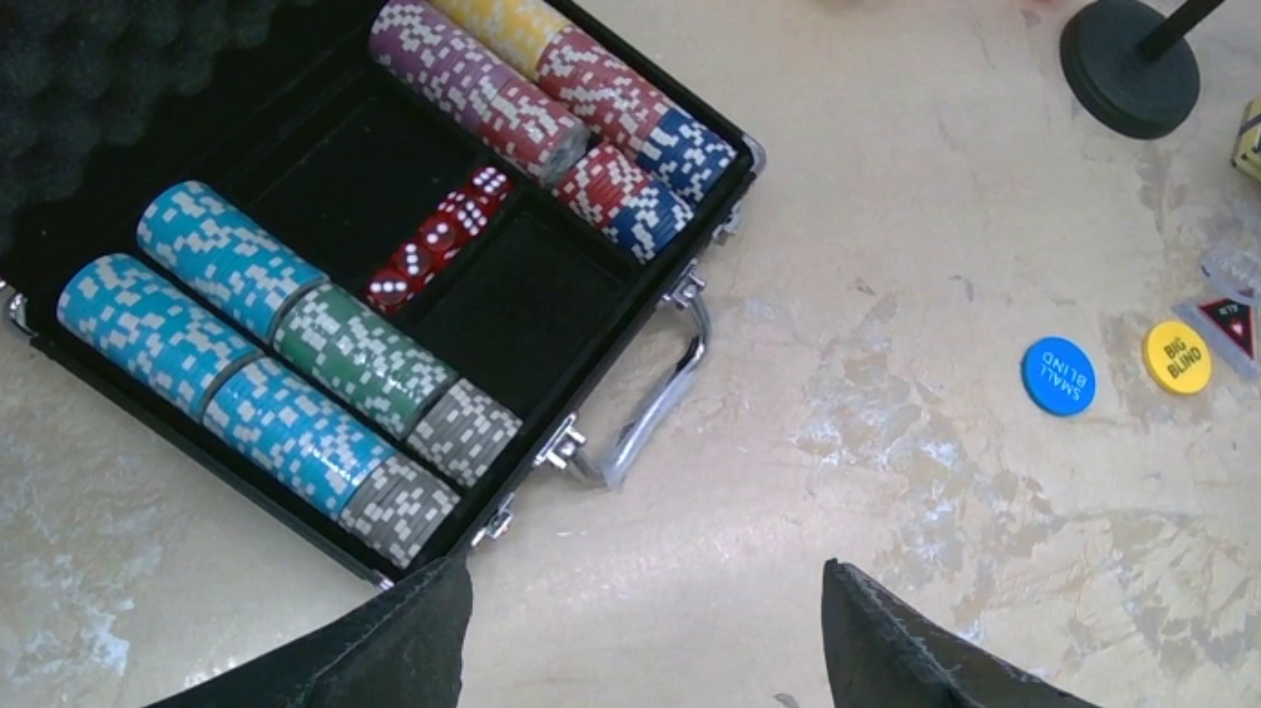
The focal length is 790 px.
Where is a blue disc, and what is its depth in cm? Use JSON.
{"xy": [1059, 373], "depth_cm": 47.8}
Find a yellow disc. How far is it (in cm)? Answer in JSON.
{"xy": [1177, 354], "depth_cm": 50.7}
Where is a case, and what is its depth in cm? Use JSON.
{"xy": [75, 104], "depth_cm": 30.0}
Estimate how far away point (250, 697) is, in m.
0.081
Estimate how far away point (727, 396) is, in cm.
42.2
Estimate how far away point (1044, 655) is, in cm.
43.4
